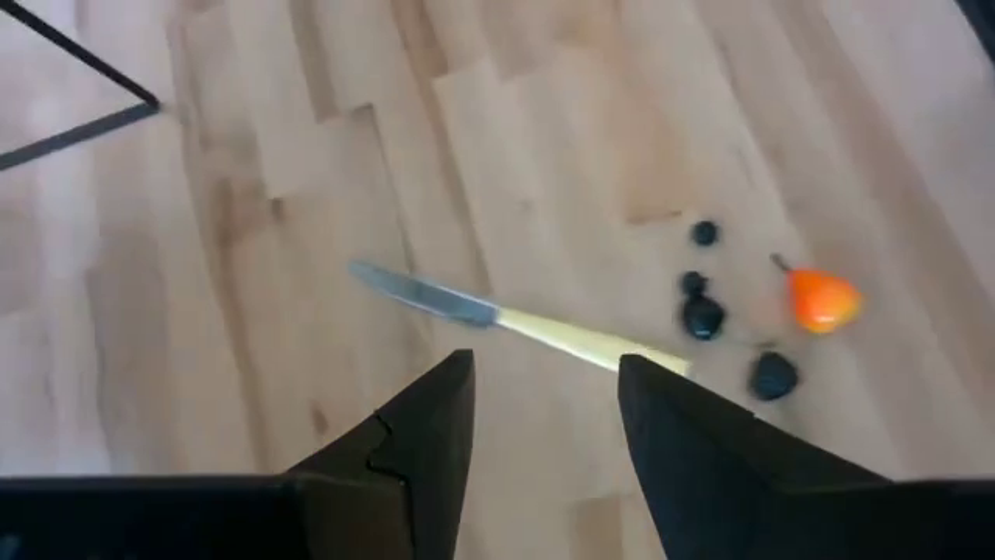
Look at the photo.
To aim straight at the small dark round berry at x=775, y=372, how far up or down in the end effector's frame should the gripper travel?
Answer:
down: 76 mm
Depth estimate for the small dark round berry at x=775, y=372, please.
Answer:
259 mm
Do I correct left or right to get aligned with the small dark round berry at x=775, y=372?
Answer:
right
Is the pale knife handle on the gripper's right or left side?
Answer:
right
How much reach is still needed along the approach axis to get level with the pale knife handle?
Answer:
157 mm
